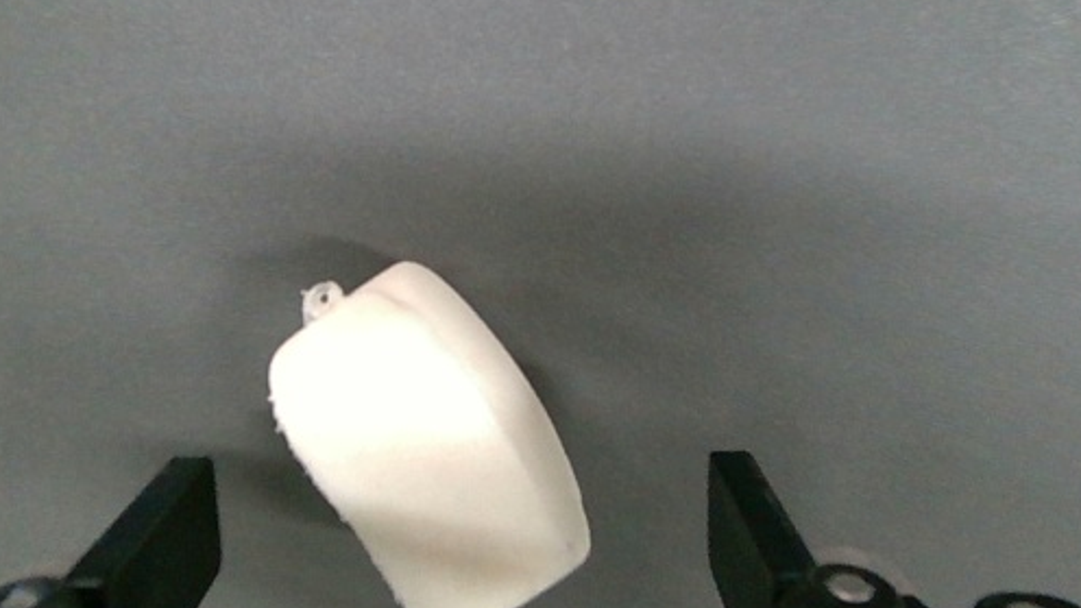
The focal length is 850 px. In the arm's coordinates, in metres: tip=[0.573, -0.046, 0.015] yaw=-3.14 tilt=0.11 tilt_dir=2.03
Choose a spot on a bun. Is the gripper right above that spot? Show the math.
Bun: pixel (430, 478)
Spot straight below the gripper: (465, 509)
Offset right in the picture ≈ -0.005 m
Offset up in the picture ≈ 0.023 m
Picture right, in the arm's axes = (cos(yaw), sin(yaw)) = (cos(-3.14), sin(-3.14)) = (-1.000, -0.002)
Picture up, in the arm's axes = (-sin(yaw), cos(yaw)) = (0.002, -1.000)
Move = offset right · picture right + offset up · picture up = -0.005 · (-1.000, -0.002) + 0.023 · (0.002, -1.000) = (0.005, -0.023) m
New position = tip + move = (0.573, -0.046) + (0.005, -0.023) = (0.578, -0.069) m
Length of the move = √(0.005² + (-0.023)²) = 0.024 m
Lined up (within 0.02 m)? 0.024 ≥ 0.02, so no
